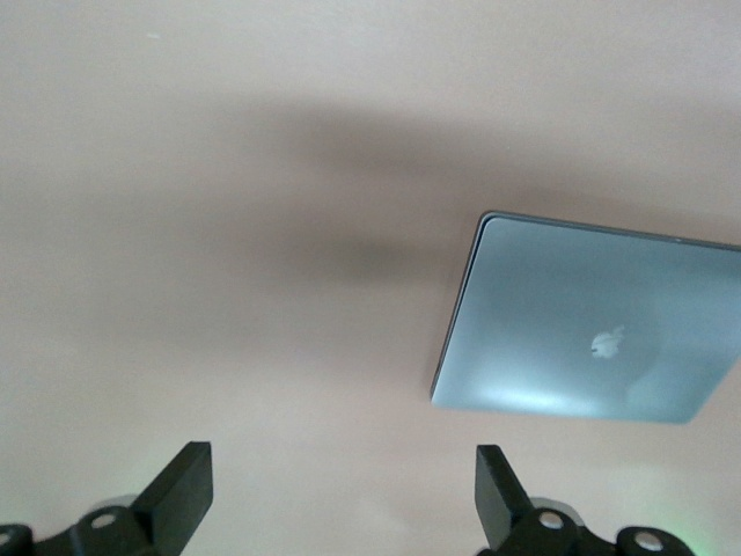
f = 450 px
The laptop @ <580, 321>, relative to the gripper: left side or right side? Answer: I'm going with right.
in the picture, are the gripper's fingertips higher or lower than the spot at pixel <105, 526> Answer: In the picture, the gripper's fingertips appear higher than the spot at pixel <105, 526>.
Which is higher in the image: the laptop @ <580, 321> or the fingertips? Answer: The laptop @ <580, 321> is higher in the image.
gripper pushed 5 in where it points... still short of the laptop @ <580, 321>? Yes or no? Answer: Yes.
